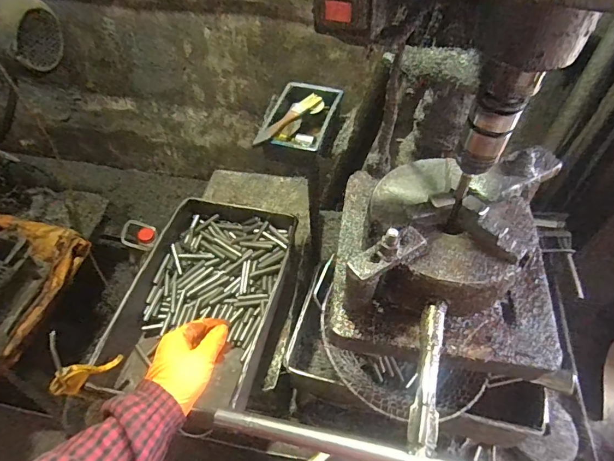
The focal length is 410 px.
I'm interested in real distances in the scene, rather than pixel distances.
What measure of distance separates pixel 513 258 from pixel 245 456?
41.86 inches

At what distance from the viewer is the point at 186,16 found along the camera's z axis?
1.35 metres

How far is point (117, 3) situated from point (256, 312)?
1.19m

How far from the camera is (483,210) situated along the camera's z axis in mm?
466

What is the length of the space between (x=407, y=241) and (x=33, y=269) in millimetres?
1057

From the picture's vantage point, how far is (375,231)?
48.8 cm

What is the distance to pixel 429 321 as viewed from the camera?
457 millimetres

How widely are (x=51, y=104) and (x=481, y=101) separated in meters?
2.00

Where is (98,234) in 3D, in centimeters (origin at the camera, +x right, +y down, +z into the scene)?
(-73.9, 1.3, 146.5)

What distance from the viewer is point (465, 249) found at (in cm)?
47.3

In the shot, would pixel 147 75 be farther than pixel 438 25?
Yes

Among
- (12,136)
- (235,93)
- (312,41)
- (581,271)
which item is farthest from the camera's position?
(12,136)

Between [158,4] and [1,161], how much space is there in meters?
0.68

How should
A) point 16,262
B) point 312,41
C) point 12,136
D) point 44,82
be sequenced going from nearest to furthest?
point 16,262 → point 312,41 → point 44,82 → point 12,136

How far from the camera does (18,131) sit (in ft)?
6.67

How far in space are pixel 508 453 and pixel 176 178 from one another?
1740 millimetres

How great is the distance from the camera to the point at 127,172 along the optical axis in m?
2.09

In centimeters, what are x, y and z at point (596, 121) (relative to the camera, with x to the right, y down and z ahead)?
(78.9, -29.6, 112.9)

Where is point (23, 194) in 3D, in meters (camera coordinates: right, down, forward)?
(-0.871, -0.111, 1.271)

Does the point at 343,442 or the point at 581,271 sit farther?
the point at 581,271

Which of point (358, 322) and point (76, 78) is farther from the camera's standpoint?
point (76, 78)

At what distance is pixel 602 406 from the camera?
1.38 metres

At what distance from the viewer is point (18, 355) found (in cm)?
105.6
